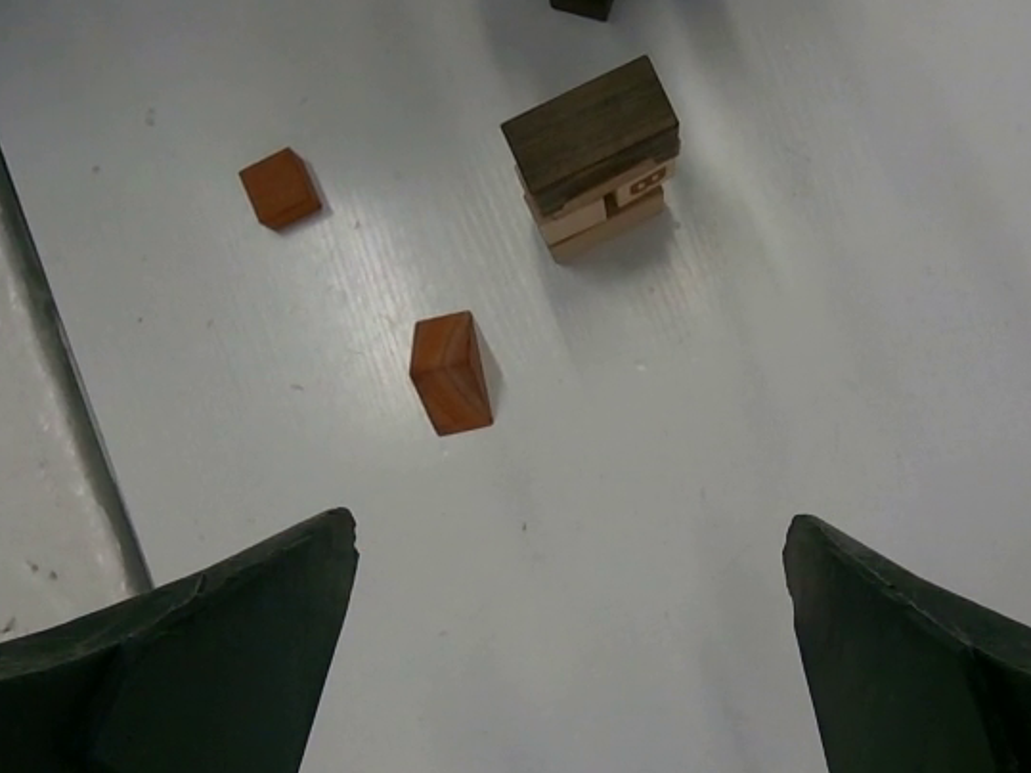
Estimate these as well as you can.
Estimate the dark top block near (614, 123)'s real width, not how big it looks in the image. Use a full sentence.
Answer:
The dark top block near (614, 123) measures 0.033 m across.
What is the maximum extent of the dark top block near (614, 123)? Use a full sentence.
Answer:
The maximum extent of the dark top block near (614, 123) is roughly 0.058 m.
